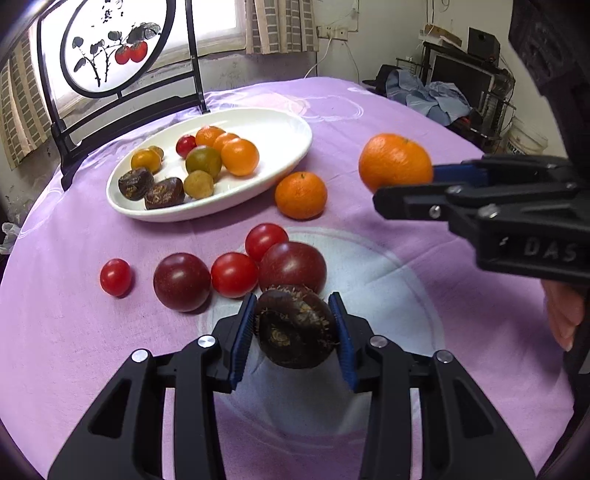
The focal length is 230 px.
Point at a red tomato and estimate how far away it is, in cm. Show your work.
Pixel: (234, 272)
Edges: (234, 252), (234, 298)
Size in pixels = 298 - 252 = 46 px
Real size ≈ 2.8 cm
Depth = focal length × real size / size in pixels = 230 × 2.8 / 46 = 14.0 cm
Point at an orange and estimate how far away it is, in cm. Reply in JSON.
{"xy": [390, 159], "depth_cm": 10.4}
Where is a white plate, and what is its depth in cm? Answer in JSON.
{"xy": [281, 135], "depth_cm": 28.0}
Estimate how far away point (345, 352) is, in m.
0.076
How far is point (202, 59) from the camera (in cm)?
71.4
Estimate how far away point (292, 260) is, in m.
0.122
